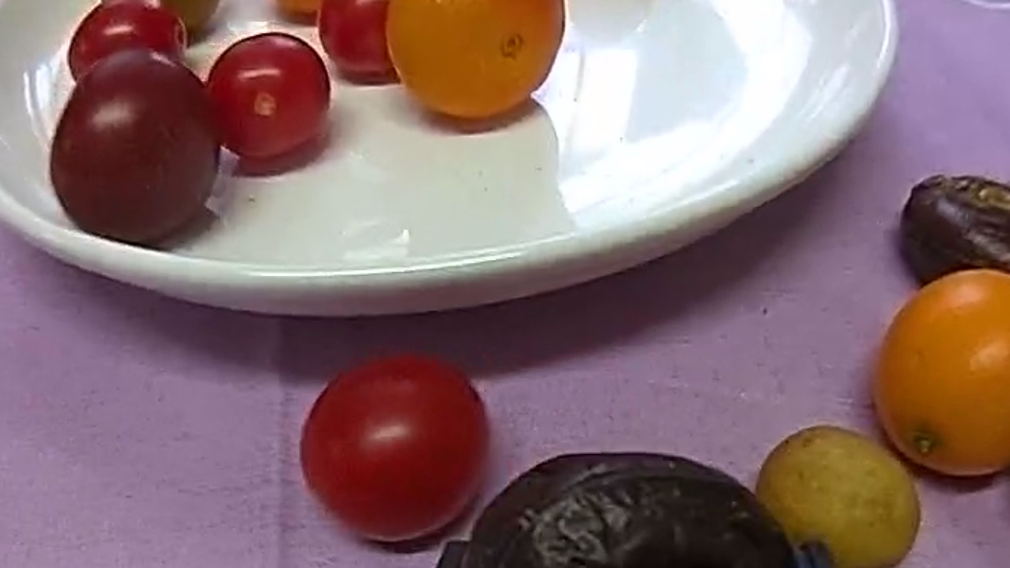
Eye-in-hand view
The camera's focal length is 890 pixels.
Would you mind estimating how wide the red tomato at (393, 437) is? 0.030 meters.
Can you tell me which is farther away, the red tomato at (393, 437) or the white plate? The white plate.
How far apart are the red tomato at (393, 437) and the orange tomato at (971, 379) in real space, point to point? 0.098 meters.
What's the z-distance of the orange tomato at (971, 379) from the camera? 0.148 meters.
